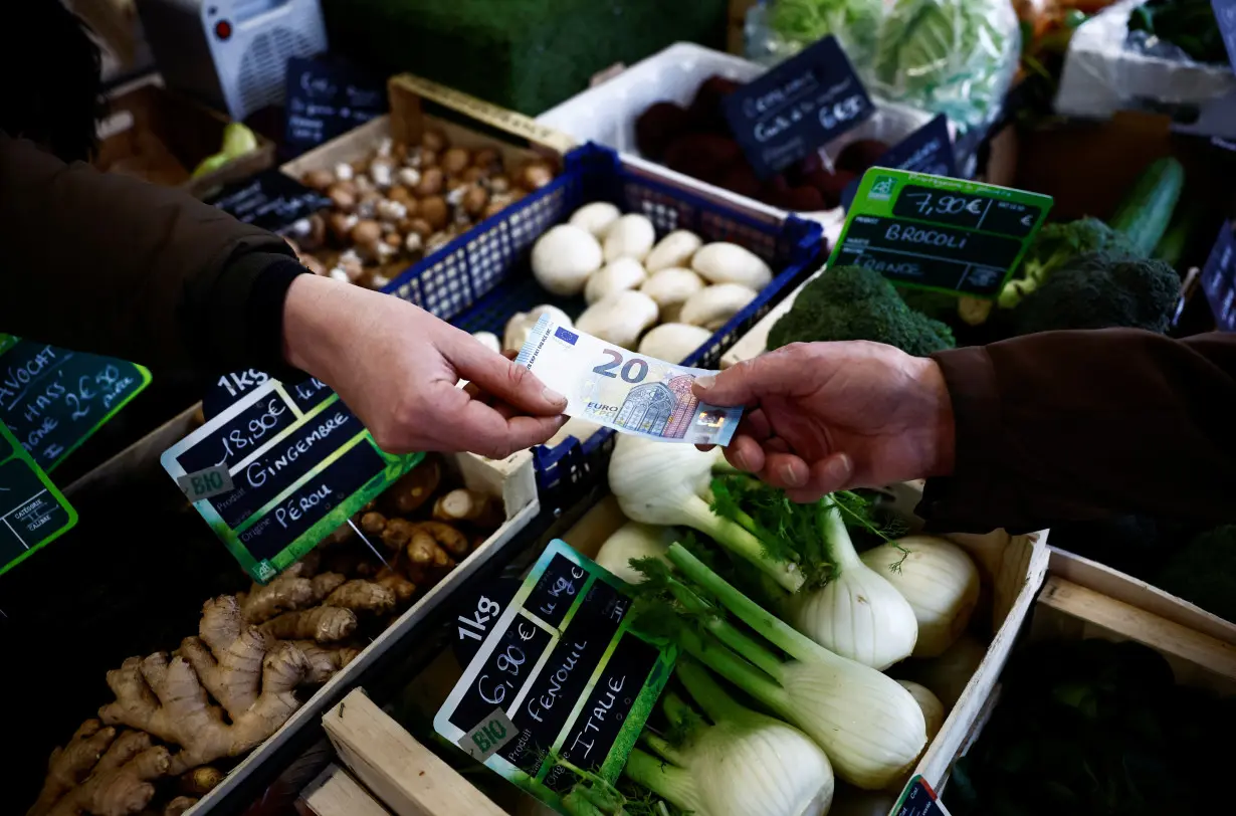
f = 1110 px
**Question:** Measure the width of the ginger root at column 227, row 679 from the image. (Unit: centimetres)
**Answer:** 11.8 cm

**Question:** Does the ginger root at column 227, row 679 or the white styrofoam tray at column 681, row 86 sit farther from the camera?
**Answer:** the white styrofoam tray

**Question:** Determine the physical width of the blue plastic crate at column 509, row 279. (Unit: centimetres)
**Answer:** 27.2 cm

**Question:** How far is the blue plastic crate at column 509, row 279 from where the picture was taken, in centimetres?
**Answer:** 98.0 cm

**Question:** Give the true size of the 20 euro banknote at column 624, row 387 along its longest axis. (Unit: centimetres)
**Answer:** 12.7 cm

